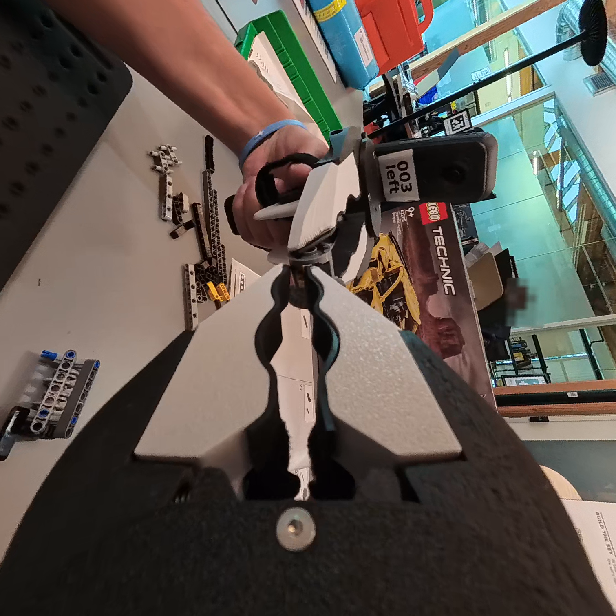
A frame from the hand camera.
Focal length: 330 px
- Please determine whether the spot at (221, 259) is closer to the camera than the assembly at (310, 250).
= no
- Please determine whether the spot at (299, 126) is closer to the camera than the spot at (389, 245).
= yes
- Please determine whether the spot at (587, 496) is closer to the camera than the spot at (507, 69).
= no
- Please determine whether the spot at (399, 5) is closer to the camera than the spot at (466, 206).
= yes
